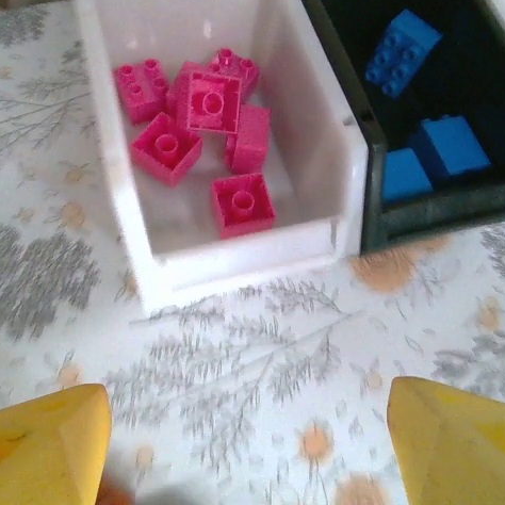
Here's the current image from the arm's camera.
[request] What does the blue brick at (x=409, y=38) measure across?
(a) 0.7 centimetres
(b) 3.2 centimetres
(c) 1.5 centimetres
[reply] (b) 3.2 centimetres
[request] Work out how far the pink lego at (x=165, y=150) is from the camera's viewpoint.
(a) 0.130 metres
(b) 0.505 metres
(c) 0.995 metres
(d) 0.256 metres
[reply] (d) 0.256 metres
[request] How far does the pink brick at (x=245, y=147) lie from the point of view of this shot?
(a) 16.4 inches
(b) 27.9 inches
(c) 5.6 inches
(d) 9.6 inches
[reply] (d) 9.6 inches
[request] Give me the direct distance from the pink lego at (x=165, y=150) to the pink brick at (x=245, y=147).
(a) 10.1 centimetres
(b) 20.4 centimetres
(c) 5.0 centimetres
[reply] (c) 5.0 centimetres
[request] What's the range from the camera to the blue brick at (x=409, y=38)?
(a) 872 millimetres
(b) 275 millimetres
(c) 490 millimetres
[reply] (b) 275 millimetres
